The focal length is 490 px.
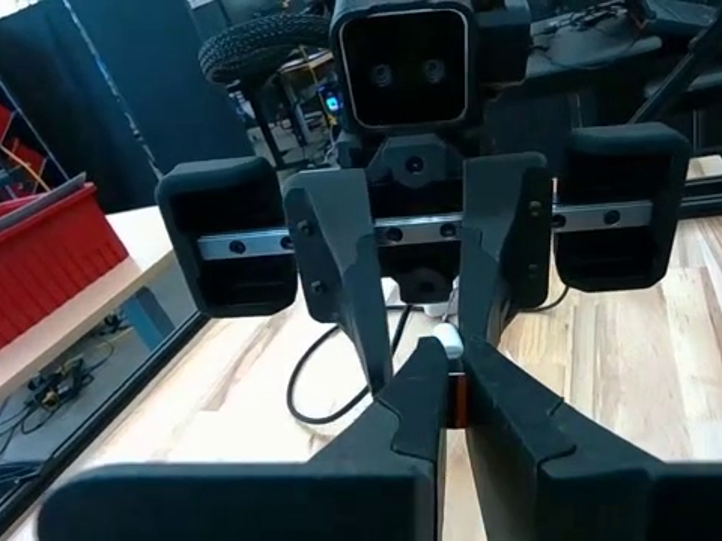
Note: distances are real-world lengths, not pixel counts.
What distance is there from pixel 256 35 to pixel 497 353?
173 millimetres

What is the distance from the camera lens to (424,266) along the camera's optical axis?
195 mm

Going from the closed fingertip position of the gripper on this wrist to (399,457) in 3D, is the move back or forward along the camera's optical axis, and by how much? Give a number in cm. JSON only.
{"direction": "back", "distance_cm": 5.0}

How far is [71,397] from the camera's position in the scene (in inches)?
97.15

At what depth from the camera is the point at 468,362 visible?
9.0cm

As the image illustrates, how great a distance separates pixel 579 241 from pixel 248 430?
427 millimetres

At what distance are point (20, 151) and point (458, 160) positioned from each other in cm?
388.8

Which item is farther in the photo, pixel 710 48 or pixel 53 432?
pixel 53 432

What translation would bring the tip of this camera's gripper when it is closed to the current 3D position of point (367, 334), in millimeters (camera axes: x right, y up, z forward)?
(-19, 3, 20)

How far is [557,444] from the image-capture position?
59mm

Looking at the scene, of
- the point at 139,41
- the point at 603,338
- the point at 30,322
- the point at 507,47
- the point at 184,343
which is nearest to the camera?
the point at 507,47

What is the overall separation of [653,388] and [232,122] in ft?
10.866

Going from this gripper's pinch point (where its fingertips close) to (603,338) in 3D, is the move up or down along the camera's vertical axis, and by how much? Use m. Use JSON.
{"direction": "down", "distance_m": 0.046}

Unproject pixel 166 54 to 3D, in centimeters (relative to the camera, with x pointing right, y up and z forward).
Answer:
(-121.4, 135.7, 318.9)

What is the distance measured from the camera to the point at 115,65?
330.4 cm

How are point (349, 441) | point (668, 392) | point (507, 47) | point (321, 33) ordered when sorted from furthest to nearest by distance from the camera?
1. point (668, 392)
2. point (321, 33)
3. point (507, 47)
4. point (349, 441)

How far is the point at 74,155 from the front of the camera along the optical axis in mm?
3690

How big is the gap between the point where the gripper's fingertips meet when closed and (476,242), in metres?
0.050

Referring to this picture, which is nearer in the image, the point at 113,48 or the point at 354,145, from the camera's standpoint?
the point at 354,145

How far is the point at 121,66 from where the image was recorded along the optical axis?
3301 mm

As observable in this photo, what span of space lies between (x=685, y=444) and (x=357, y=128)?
0.336 m

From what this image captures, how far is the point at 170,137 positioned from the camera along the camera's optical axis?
347.7cm

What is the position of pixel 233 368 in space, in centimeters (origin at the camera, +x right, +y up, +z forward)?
(-15.8, -12.4, 62.9)

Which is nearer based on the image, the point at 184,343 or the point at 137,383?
the point at 137,383

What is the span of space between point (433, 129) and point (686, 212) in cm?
53.6

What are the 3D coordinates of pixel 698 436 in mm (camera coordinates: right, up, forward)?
(250, -124, 335)

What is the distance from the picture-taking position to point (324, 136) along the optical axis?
5004 mm
